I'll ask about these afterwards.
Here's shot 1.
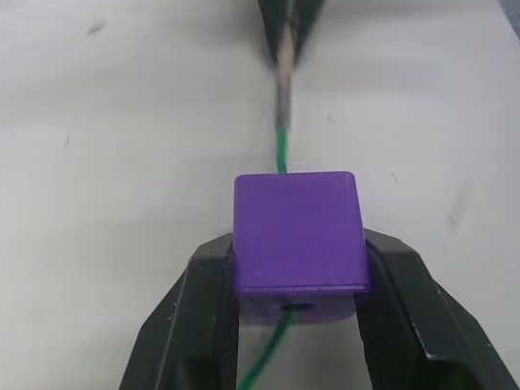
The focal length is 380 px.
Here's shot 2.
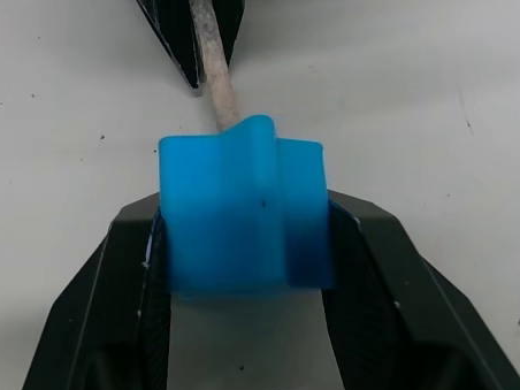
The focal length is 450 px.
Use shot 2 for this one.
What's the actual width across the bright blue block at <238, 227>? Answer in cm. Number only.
3.0
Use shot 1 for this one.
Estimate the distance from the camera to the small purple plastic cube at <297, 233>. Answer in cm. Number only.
8.1
